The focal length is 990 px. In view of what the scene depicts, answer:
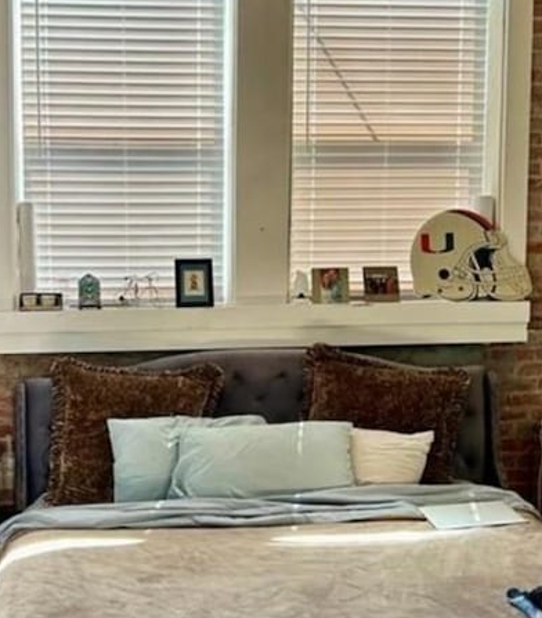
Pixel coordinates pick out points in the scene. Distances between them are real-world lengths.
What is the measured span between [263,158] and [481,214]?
1.03 metres

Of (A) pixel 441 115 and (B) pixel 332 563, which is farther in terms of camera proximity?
(A) pixel 441 115

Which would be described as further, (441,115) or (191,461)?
(441,115)

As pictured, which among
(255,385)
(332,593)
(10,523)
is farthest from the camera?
(255,385)

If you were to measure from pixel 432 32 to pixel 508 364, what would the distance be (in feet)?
5.03

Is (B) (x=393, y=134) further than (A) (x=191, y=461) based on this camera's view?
Yes

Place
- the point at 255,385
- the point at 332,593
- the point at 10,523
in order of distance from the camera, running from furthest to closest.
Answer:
the point at 255,385 → the point at 10,523 → the point at 332,593

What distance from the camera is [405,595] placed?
271 cm

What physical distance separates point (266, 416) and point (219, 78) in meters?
1.50

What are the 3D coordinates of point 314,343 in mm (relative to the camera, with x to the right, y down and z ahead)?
(186, 150, 4274)

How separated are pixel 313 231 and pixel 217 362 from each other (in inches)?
31.5

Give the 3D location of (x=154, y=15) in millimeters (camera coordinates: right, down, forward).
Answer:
(-508, -1266, 4333)

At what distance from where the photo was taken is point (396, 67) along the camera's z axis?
4.54 metres

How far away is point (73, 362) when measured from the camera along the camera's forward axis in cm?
391

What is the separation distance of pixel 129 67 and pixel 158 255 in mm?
820

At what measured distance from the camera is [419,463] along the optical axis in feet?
12.4

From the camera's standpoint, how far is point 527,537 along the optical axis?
3245 mm

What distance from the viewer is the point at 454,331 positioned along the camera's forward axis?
441 centimetres

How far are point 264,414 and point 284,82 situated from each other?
55.7 inches

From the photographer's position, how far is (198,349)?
166 inches

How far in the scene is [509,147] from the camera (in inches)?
175

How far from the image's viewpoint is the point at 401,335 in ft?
14.3

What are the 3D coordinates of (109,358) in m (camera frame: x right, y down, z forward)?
(-0.69, 0.21, 4.20)
